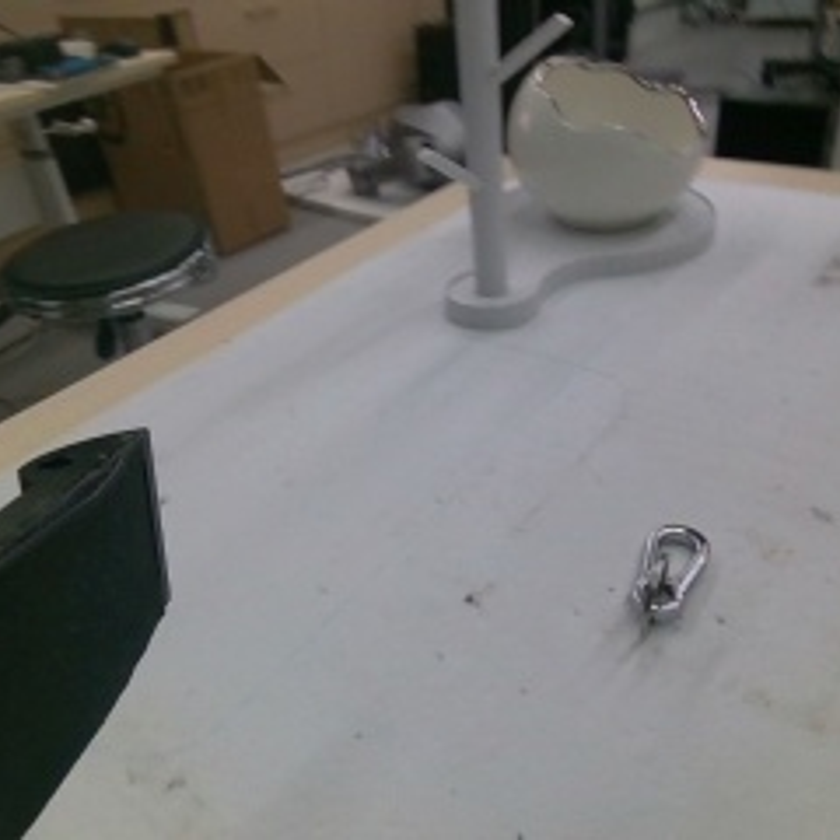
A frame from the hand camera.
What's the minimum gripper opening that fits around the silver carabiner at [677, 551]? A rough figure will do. Probably around 2 cm.
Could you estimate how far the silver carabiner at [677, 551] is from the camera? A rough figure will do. 29 cm, roughly.
